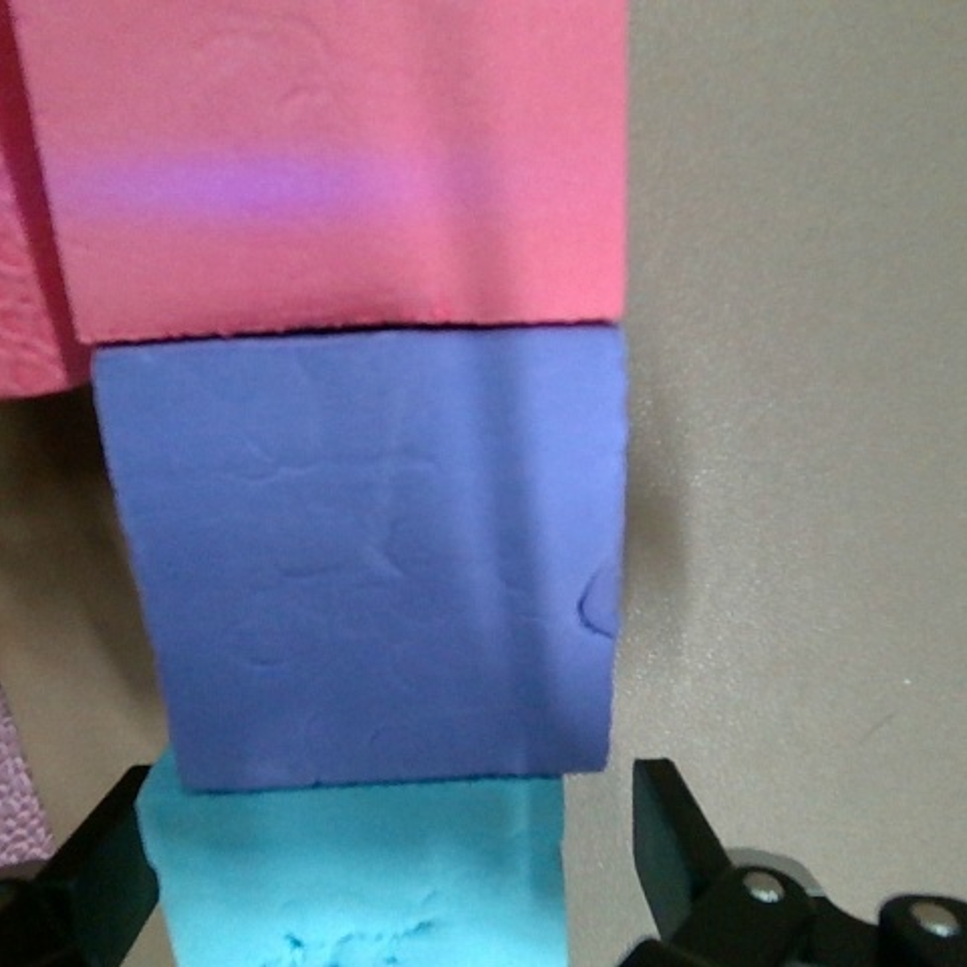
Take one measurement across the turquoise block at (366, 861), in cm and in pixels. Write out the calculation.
Physical size ≈ 5.7 cm
Edge pixels: (150, 861), (561, 861)
Size in the image = 561 - 150 = 411 px
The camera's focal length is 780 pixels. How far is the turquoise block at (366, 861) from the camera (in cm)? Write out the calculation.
Distance = focal length × physical size / size in the image = 780 × 5.7 / 411 = 10.8 cm
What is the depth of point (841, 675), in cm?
16.5
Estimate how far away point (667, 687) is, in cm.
16.6
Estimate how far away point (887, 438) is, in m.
0.149
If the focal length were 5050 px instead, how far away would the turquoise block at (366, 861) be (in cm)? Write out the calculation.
Distance = focal length × physical size / size in the image = 5050 × 5.7 / 411 = 70.0 cm
